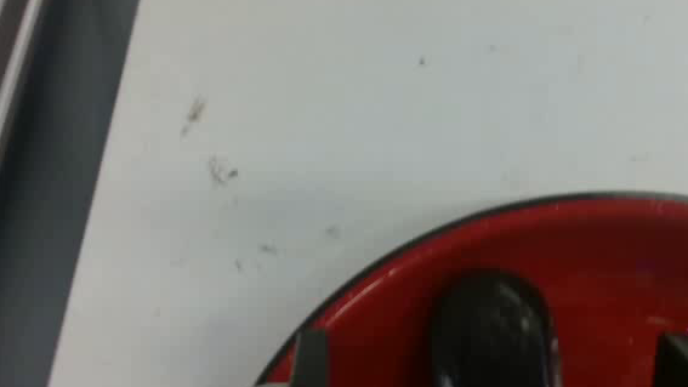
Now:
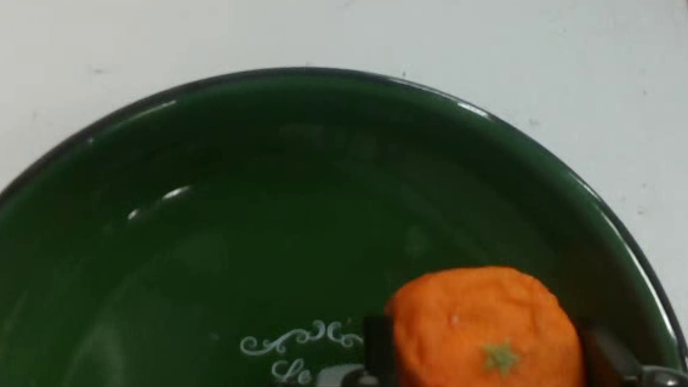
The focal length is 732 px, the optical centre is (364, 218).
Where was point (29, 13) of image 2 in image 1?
out of view
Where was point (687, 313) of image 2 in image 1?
out of view
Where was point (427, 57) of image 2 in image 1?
out of view
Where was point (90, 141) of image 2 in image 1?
out of view
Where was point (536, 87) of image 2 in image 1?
out of view
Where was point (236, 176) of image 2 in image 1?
out of view
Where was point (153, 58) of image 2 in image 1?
out of view
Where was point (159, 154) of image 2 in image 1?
out of view
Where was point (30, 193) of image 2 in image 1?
out of view
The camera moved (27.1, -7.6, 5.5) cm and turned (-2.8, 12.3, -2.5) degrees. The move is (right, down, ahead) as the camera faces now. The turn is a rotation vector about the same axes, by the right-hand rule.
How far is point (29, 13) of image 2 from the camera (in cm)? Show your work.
In image 1: out of view, so can't triangulate
Depth: about 29.5 cm
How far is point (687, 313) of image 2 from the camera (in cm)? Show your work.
In image 1: out of view, so can't triangulate
Depth: about 24.3 cm
